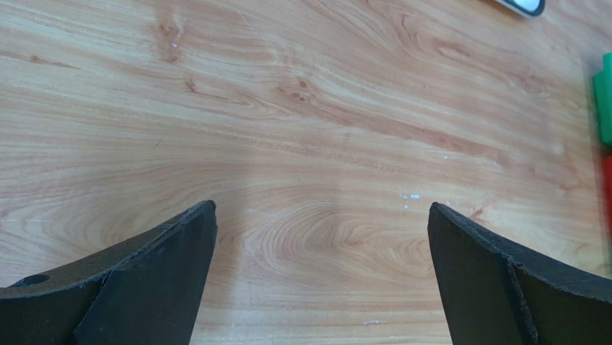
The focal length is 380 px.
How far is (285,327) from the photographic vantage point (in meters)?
0.231

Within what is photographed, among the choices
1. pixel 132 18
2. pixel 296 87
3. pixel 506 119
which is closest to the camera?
pixel 132 18

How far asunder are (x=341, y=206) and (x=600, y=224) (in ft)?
1.218

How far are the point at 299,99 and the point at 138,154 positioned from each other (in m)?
0.111

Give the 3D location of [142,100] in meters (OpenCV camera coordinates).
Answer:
(-0.092, -0.041, 0.216)

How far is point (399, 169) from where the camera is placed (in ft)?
0.978

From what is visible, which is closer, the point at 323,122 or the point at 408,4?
the point at 323,122

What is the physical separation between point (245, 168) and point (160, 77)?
72mm

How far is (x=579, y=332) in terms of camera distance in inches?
2.35

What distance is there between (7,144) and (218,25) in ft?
0.438

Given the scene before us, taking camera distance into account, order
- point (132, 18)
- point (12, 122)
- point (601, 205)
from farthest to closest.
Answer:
1. point (601, 205)
2. point (132, 18)
3. point (12, 122)

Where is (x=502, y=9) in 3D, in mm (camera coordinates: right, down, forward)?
(225, -186, 416)

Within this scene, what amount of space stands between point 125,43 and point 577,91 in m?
0.520

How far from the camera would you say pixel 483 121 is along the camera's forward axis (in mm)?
361

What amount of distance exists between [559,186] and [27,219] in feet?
1.545

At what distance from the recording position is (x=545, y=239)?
0.376 meters

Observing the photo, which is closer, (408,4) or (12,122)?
(12,122)

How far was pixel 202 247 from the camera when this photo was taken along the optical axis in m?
0.134

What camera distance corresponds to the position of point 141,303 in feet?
0.297

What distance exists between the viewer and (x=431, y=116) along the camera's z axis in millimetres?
327

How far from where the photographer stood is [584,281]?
2.87 inches

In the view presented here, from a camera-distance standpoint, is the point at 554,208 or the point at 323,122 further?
the point at 554,208

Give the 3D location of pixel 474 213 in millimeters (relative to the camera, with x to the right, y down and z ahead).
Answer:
(152, 36, 331)
